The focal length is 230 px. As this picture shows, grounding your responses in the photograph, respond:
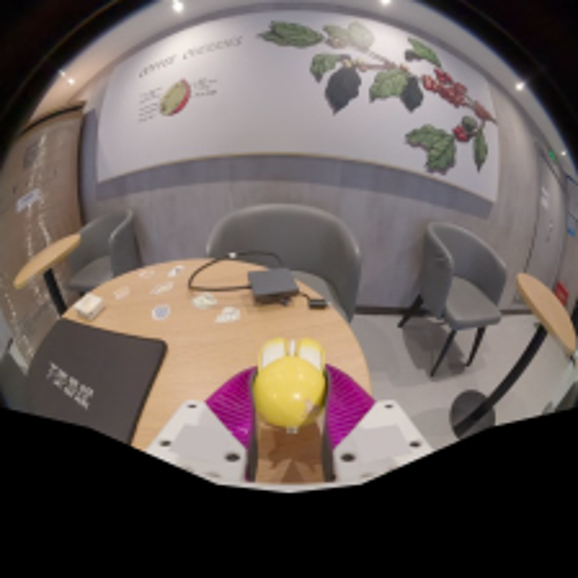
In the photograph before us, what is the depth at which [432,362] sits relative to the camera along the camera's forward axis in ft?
4.256

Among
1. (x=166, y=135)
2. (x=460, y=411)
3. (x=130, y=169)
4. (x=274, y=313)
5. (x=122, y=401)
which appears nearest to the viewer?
(x=122, y=401)

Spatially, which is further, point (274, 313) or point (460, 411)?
point (460, 411)

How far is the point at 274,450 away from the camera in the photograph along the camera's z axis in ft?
0.549

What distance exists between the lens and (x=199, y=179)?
118.1 cm

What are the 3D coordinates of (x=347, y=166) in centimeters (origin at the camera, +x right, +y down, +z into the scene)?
(32.3, -68.2, 110.6)

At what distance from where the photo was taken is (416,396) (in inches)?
43.30

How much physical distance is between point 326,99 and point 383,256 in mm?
1060

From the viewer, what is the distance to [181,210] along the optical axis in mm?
1300

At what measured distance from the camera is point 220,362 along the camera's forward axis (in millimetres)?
258

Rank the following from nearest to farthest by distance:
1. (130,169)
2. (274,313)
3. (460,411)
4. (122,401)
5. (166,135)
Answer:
(122,401) → (274,313) → (460,411) → (166,135) → (130,169)

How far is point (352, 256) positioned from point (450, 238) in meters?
0.901

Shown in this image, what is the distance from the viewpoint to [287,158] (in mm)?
1104

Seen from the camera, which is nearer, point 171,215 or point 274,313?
point 274,313

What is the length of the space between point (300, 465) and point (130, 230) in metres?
1.591

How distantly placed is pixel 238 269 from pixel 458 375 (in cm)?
162.4

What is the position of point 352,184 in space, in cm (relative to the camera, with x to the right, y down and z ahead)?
(36.0, -59.5, 116.7)

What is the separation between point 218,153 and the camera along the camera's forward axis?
107.3cm

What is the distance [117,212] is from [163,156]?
2.010 ft

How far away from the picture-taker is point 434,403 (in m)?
1.023

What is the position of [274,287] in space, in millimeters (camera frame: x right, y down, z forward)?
(-23, -1, 353)

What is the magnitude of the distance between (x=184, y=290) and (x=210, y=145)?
3.535ft
